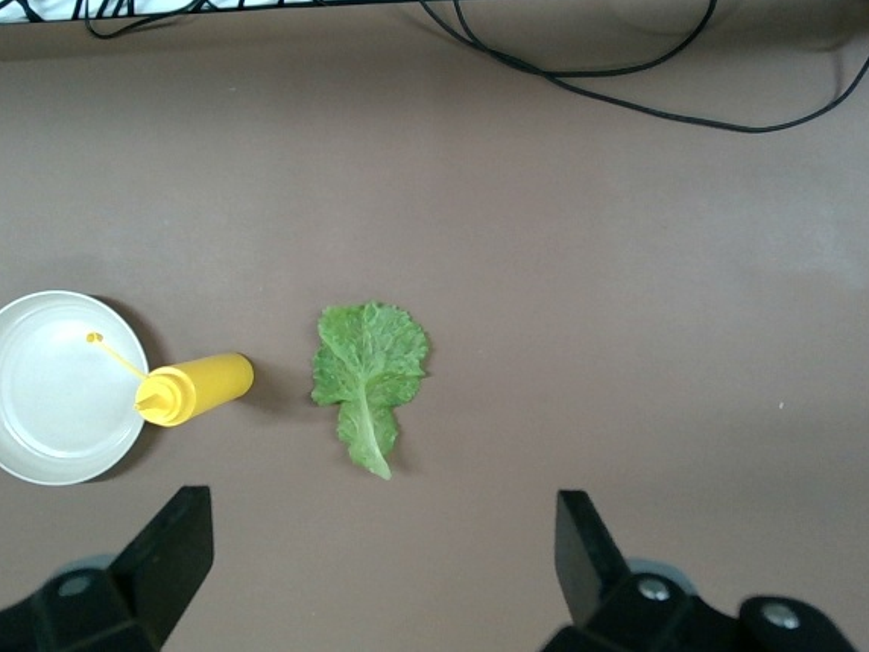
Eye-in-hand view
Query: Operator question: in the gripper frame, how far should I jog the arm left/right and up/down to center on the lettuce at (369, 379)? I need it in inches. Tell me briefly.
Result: Go 1.7 inches left and 3.0 inches down.
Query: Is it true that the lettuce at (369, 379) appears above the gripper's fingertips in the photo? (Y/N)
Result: Y.
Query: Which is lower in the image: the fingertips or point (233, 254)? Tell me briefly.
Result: In the image, the fingertips appear lower than point (233, 254).
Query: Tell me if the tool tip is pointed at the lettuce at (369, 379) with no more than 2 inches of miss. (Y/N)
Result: N
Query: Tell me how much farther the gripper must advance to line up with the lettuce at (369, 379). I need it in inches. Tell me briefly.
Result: About 16.0 inches along the axis.
